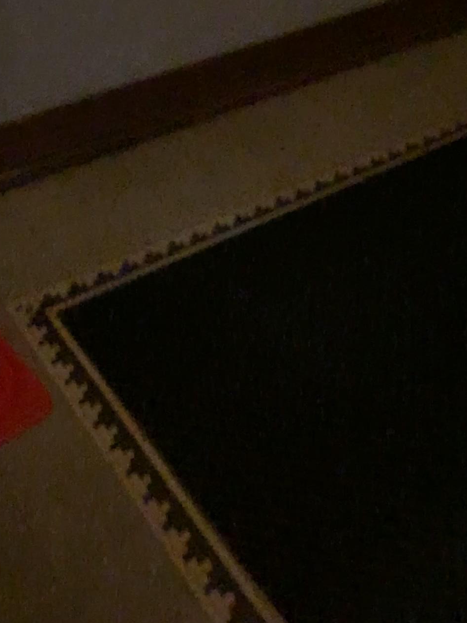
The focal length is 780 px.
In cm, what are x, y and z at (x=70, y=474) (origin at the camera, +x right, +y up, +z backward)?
(-35, -35, -171)

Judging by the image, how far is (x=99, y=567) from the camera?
5.11ft

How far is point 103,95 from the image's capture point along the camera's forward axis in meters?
2.58

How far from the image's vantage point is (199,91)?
2.78m

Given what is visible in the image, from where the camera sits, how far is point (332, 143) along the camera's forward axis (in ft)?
8.87

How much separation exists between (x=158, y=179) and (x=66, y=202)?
312 millimetres

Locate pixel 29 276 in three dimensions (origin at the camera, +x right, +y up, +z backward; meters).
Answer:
(-0.58, 0.10, -2.20)

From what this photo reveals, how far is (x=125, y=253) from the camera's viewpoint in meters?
2.28

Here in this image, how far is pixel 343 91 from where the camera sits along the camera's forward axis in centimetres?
297

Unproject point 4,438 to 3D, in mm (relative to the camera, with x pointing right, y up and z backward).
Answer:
(-522, -286, -1792)

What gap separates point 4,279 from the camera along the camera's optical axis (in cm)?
219

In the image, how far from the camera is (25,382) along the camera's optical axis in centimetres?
191

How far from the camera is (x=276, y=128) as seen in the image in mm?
2778
